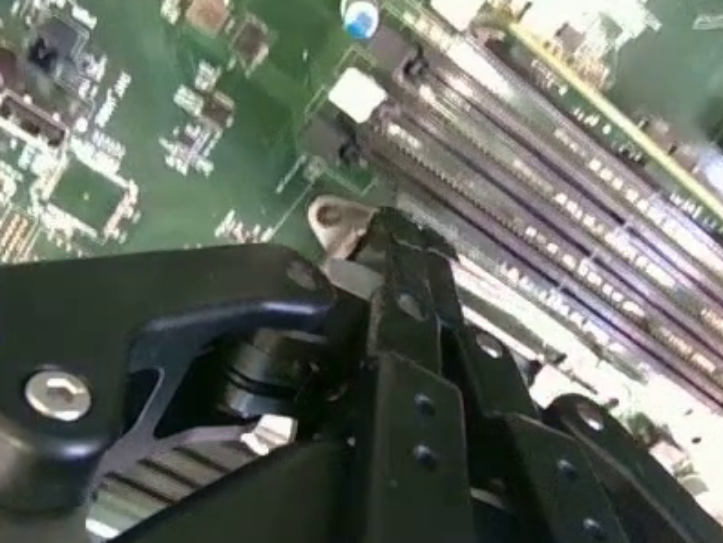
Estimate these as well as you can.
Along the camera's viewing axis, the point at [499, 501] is 0.091 m out.
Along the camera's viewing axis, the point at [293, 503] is 0.075 m out.
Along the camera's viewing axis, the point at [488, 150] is 0.155 m out.
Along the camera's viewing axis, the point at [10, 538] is 0.064 m out.
